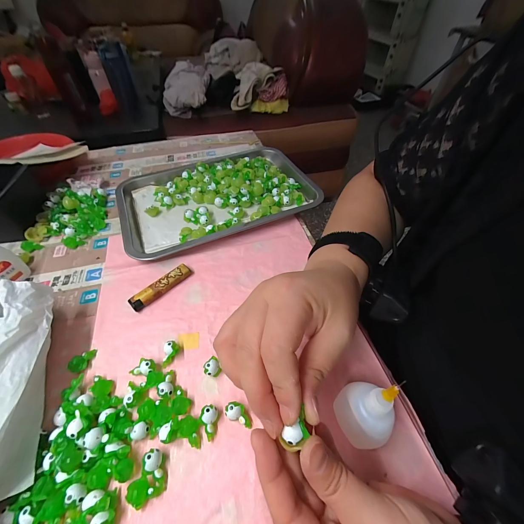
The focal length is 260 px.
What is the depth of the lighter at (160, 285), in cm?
32.2
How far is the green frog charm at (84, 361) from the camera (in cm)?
26.3
